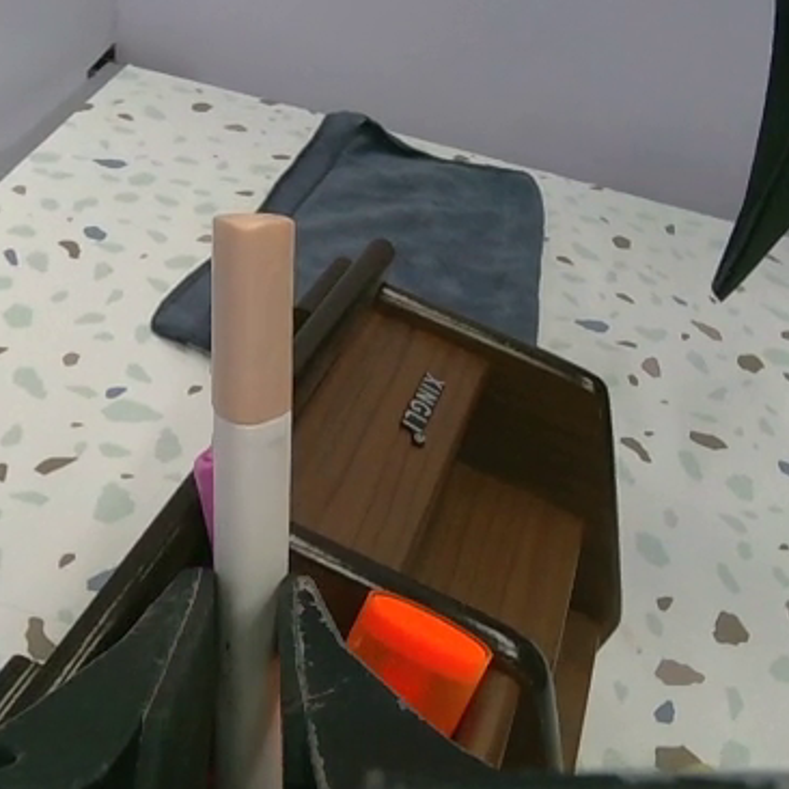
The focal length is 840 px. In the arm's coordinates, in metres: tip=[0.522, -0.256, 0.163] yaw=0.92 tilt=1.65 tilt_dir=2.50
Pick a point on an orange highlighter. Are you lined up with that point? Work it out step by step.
Orange highlighter: at (417, 649)
Going straight down, the gripper lands at: (247, 589)
Offset right in the picture ~ 0.032 m
Offset up in the picture ~ -0.004 m
Picture right, in the arm's axes = (cos(yaw), sin(yaw)) = (cos(0.92), sin(0.92)) = (0.606, 0.796)
Picture up, in the arm's axes = (-sin(yaw), cos(yaw)) = (-0.796, 0.606)
Move = offset right * picture right + offset up * picture up = 0.032 * (0.606, 0.796) + (-0.004) * (-0.796, 0.606) = (0.023, 0.023) m
New position = tip + move = (0.522, -0.256) + (0.023, 0.023) = (0.545, -0.233) m
Length of the move = sqrt(0.023**2 + 0.023**2) = 0.033 m
Lined up (within 0.02 m)? 0.033 >= 0.02, so no
